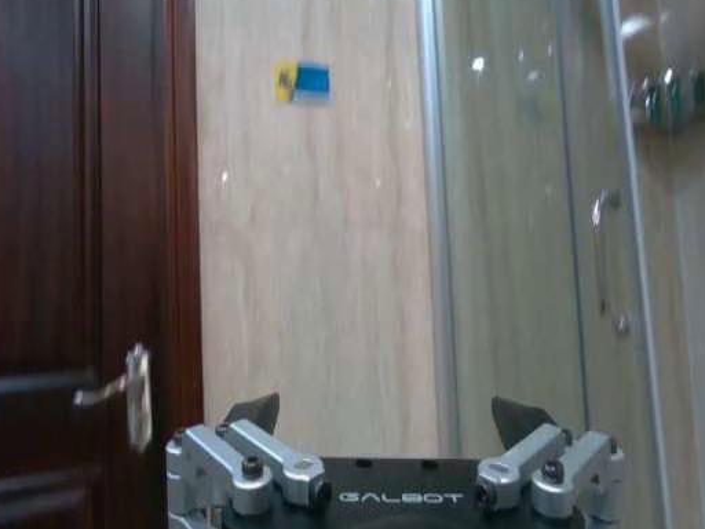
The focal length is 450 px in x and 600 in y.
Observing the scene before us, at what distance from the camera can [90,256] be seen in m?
0.88

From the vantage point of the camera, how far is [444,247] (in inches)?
39.44

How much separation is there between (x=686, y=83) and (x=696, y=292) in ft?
1.50

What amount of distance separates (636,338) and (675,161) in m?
1.00

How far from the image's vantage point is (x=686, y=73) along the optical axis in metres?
1.25

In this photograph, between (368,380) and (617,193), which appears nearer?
(617,193)

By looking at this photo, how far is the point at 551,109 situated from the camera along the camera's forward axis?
71.6 cm

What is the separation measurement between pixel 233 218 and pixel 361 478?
79.4cm

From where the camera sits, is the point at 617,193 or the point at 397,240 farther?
the point at 397,240

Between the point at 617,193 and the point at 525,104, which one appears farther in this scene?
the point at 525,104

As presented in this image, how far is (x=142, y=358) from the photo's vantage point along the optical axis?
891 mm

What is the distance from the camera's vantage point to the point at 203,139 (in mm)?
880

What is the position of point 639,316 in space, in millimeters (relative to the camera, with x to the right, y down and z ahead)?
(394, 53, 601)

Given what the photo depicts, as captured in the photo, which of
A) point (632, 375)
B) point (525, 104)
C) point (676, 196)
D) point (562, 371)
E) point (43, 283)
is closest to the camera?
point (632, 375)

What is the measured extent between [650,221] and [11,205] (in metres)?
1.58

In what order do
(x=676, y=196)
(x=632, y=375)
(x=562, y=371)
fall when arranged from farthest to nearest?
1. (x=676, y=196)
2. (x=562, y=371)
3. (x=632, y=375)

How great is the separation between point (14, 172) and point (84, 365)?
303 mm

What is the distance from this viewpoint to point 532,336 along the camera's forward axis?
2.514ft

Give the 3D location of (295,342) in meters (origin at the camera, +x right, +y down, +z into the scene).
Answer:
(-0.116, 0.118, 0.904)

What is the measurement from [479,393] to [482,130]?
0.41 meters

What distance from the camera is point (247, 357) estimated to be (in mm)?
872

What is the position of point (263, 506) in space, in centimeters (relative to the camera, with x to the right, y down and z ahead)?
(-2.6, 5.4, 13.3)

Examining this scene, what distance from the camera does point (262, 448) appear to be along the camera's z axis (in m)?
0.15
